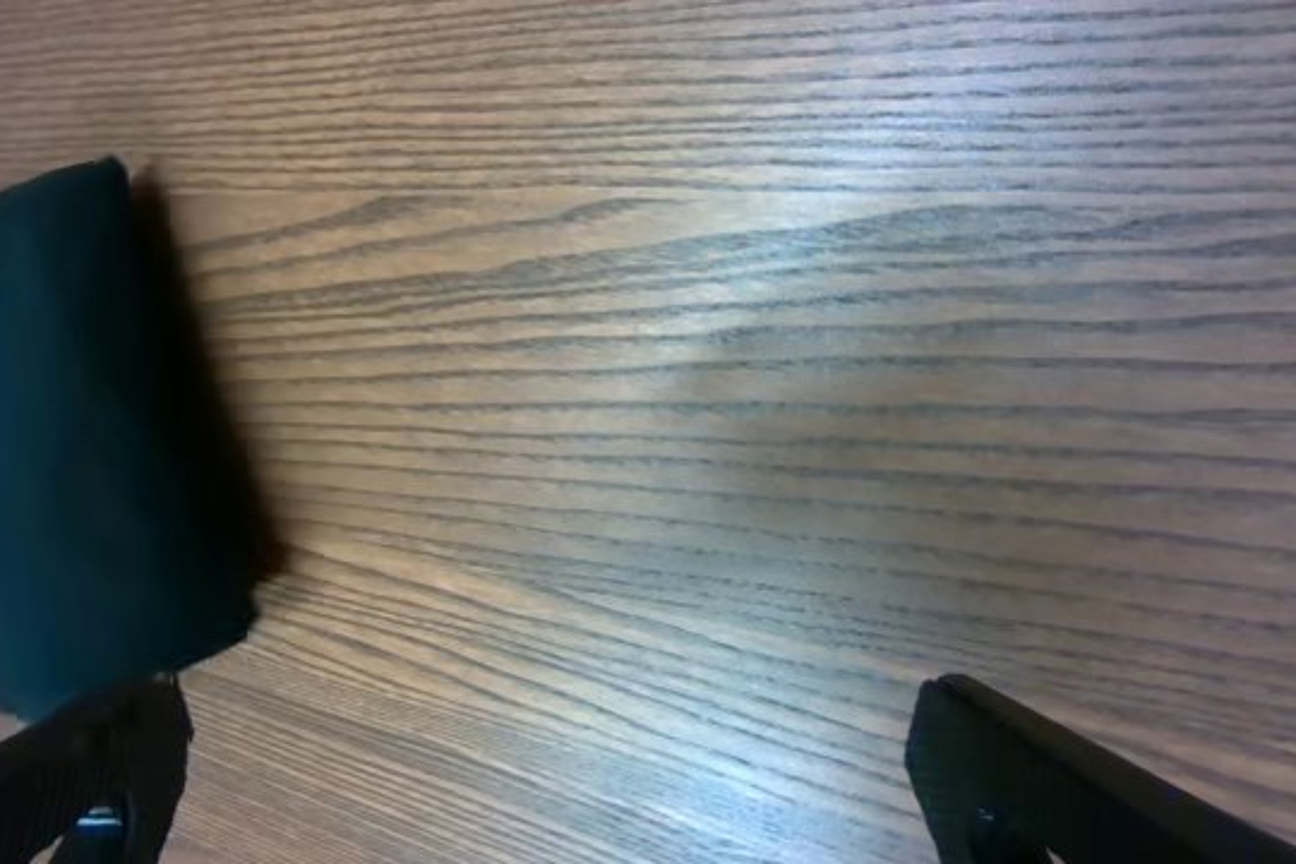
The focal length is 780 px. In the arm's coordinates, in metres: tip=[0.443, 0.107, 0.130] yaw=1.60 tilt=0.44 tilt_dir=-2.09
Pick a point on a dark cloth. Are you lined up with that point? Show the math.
Dark cloth: at (13, 418)
Where the gripper would land: (732, 461)
Error right in the picture ≈ -0.224 m
Error up in the picture ≈ 0.005 m
Picture right, in the arm's axes = (cos(yaw), sin(yaw)) = (cos(1.60), sin(1.60)) = (-0.029, 1.000)
Picture up, in the arm's axes = (-sin(yaw), cos(yaw)) = (-1.000, -0.029)
Move = error right × picture right + error up × picture up = -0.224 × (-0.029, 1.000) + 0.005 × (-1.000, -0.029) = (0.001, -0.224) m
New position = tip + move = (0.443, 0.107) + (0.001, -0.224) = (0.444, -0.117) m
Distance to move = √(0.001² + (-0.224)²) = 0.224 m
Lined up (within 0.02 m)? 0.224 ≥ 0.02, so no
